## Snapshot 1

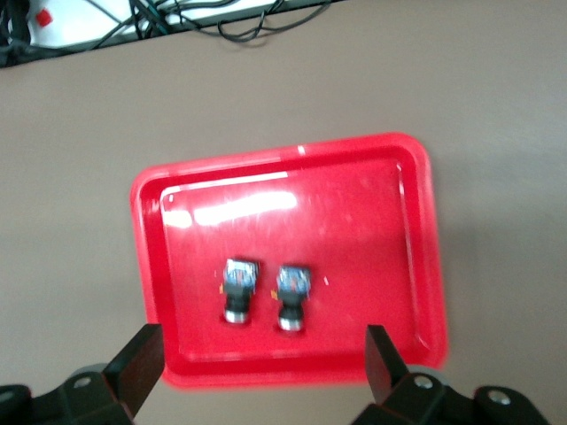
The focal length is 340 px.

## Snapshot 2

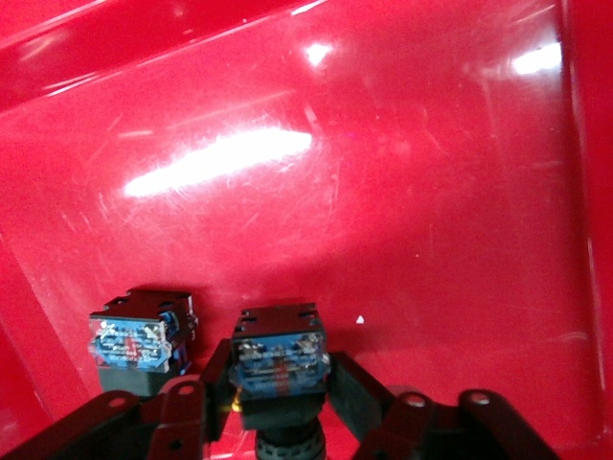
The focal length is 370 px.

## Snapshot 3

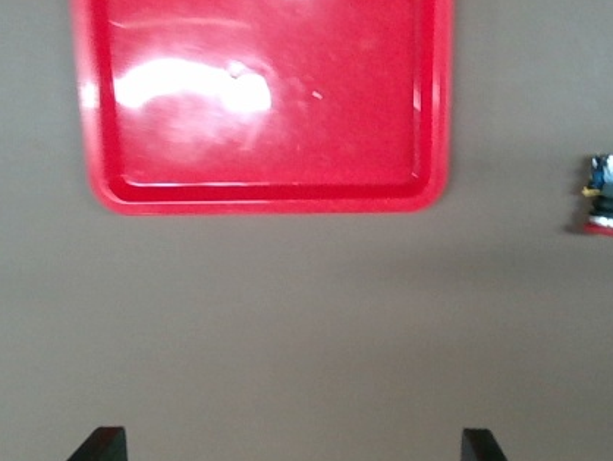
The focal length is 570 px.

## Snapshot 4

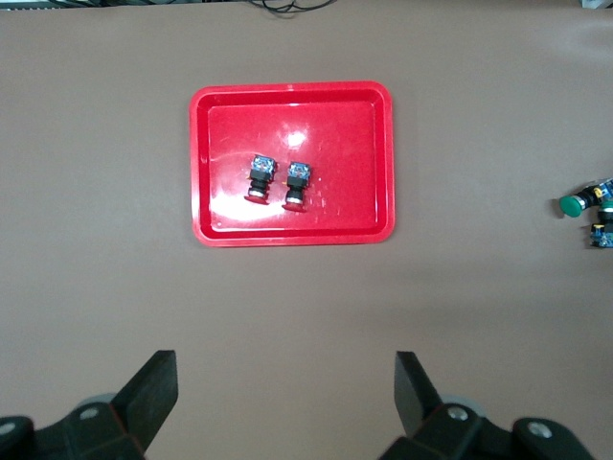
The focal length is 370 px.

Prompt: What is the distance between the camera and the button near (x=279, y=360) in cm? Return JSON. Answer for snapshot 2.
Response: {"value_cm": 13.3}

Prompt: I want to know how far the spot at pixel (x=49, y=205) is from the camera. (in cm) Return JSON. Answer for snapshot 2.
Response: {"value_cm": 17.4}

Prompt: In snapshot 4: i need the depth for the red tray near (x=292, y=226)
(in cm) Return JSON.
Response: {"value_cm": 63.7}

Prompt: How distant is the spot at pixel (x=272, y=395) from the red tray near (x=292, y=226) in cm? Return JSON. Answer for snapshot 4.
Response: {"value_cm": 29.4}

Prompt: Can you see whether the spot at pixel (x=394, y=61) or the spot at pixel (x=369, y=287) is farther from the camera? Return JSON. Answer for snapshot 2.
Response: {"value": "spot at pixel (x=369, y=287)"}

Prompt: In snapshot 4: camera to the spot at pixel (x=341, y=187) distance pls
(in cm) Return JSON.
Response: {"value_cm": 63.5}

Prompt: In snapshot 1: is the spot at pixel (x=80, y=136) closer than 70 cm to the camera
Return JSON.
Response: {"value": true}

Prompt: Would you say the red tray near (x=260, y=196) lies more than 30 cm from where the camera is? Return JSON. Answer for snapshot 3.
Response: {"value": true}

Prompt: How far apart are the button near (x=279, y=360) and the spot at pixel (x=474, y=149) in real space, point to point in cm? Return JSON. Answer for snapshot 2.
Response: {"value_cm": 10.8}

